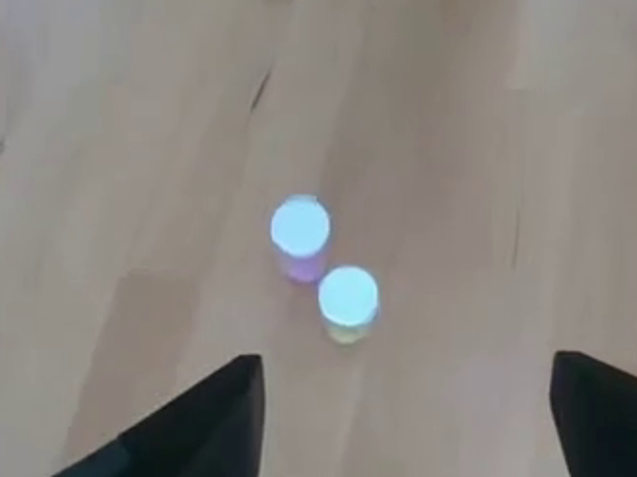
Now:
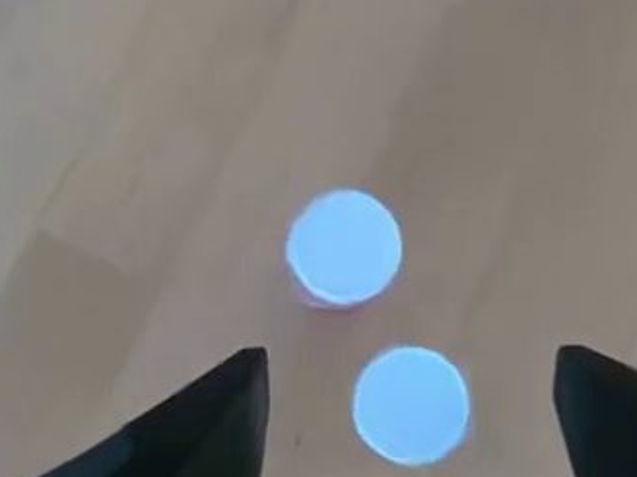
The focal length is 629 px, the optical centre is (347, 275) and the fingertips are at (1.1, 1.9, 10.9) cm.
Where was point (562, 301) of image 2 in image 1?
[442, 256]
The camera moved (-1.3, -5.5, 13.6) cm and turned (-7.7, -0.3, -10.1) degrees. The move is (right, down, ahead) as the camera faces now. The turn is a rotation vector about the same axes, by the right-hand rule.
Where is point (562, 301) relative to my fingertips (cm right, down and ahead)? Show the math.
Match in image 1: (442, 256)
Lens distortion: small
Without the rotation = (442, 256) rotated by (7.7, 0.3, 10.1) degrees = (456, 189)
Parallax in y = 189 − 301 = -112 px
Pixels from centre = 189 − 275 = -86 px
Depth = (focal length × move down − pixels from centre × move ahead) ÷ parallax = (629 × (-5.5) − (-86) × 13.6) ÷ (-112) = (-3459.5 − (-1169.6)) ÷ (-112) = -2289.9 ÷ (-112) = 20.4 cm
Right of the camera = (x − centre x) × depth ÷ focal length = (562 − 347) × 20.4 ÷ 629 = 7.0 cm
Down from the camera = (y − centre y) × depth ÷ focal length = (301 − 275) × 20.4 ÷ 629 = 0.8 cm
Offset = (right, down, depth) − fingertips = (7.0, 0.8, 20.4) − (1.1, 1.9, 10.9) = (5.9, -1.1, 9.5) cm
Between the fingers? no
